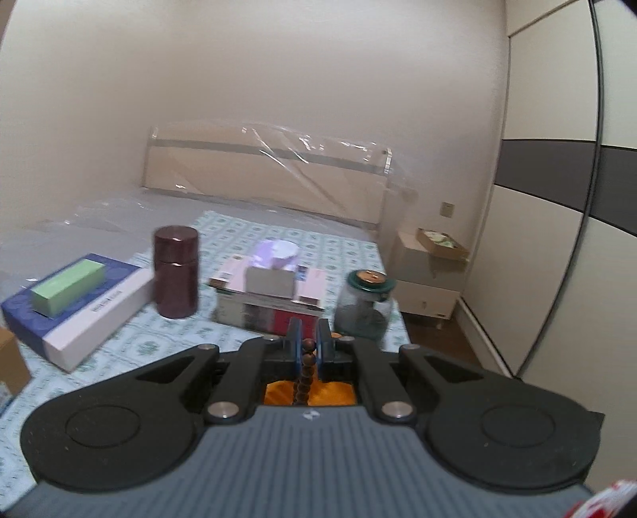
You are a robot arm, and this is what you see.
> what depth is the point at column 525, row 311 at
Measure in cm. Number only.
110.3
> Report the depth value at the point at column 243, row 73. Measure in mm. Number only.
1556
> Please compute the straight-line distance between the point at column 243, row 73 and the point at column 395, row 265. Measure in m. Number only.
1.472
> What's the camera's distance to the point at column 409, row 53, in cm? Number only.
143.9
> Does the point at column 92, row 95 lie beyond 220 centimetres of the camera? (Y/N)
N
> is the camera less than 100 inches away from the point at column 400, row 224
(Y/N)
Y
